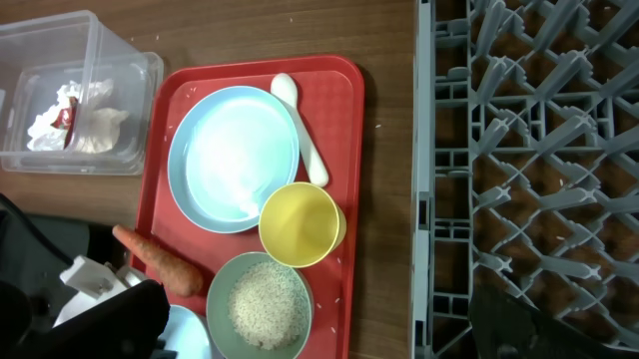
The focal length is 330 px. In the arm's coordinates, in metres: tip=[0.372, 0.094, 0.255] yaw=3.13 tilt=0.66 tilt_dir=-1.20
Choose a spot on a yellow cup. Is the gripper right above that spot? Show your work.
Yellow cup: pixel (303, 219)
Where the gripper would land: (385, 254)
Error right in the image ≈ -0.088 m
Error up in the image ≈ 0.037 m
Image right, in the arm's axes = (cos(yaw), sin(yaw)) = (cos(3.13), sin(3.13)) = (-1.000, 0.012)
Image up, in the arm's axes = (-sin(yaw), cos(yaw)) = (-0.012, -1.000)
Move = error right × image right + error up × image up = -0.088 × (-1.000, 0.012) + 0.037 × (-0.012, -1.000) = (0.088, -0.038) m
New position = tip + move = (0.372, 0.094) + (0.088, -0.038) = (0.460, 0.056) m
Length of the move = √(0.088² + (-0.038)²) = 0.096 m
Lined up (within 0.02 m)? 0.096 ≥ 0.02, so no
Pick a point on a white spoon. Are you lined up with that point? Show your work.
White spoon: pixel (283, 85)
Where the gripper would land: (385, 254)
Error right in the image ≈ -0.117 m
Error up in the image ≈ 0.202 m
Image right, in the arm's axes = (cos(yaw), sin(yaw)) = (cos(3.13), sin(3.13)) = (-1.000, 0.012)
Image up, in the arm's axes = (-sin(yaw), cos(yaw)) = (-0.012, -1.000)
Move = error right × image right + error up × image up = -0.117 × (-1.000, 0.012) + 0.202 × (-0.012, -1.000) = (0.115, -0.203) m
New position = tip + move = (0.372, 0.094) + (0.115, -0.203) = (0.487, -0.109) m
Length of the move = √(0.115² + (-0.203)²) = 0.233 m
Lined up (within 0.02 m)? 0.233 ≥ 0.02, so no
